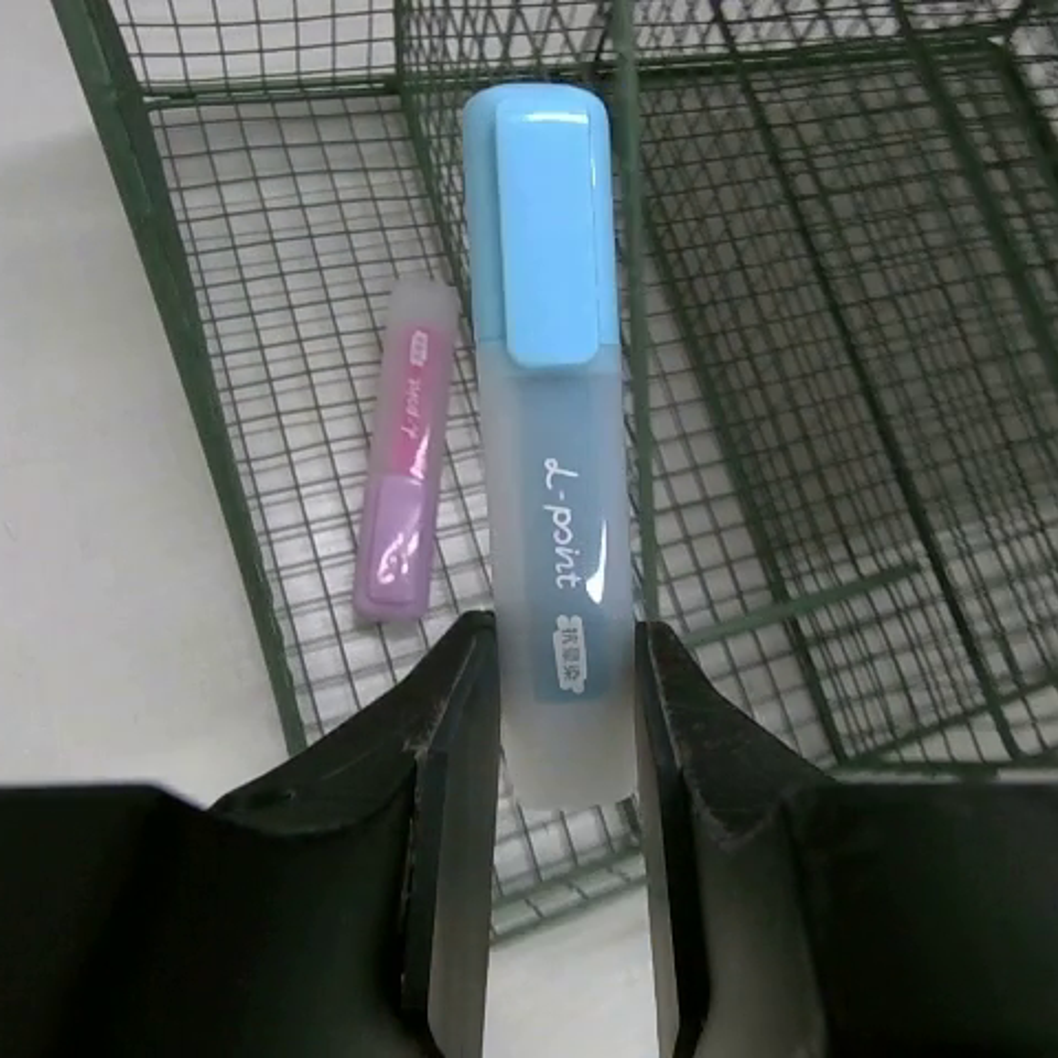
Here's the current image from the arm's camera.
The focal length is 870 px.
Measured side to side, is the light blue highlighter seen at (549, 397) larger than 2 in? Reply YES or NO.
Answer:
NO
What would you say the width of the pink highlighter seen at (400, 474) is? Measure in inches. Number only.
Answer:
0.9
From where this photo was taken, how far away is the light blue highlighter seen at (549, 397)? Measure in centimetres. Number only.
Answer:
13.4
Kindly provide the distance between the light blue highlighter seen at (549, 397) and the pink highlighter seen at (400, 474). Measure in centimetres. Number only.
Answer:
15.3
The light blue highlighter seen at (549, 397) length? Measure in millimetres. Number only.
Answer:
116
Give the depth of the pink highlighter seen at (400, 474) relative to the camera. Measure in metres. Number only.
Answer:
0.276
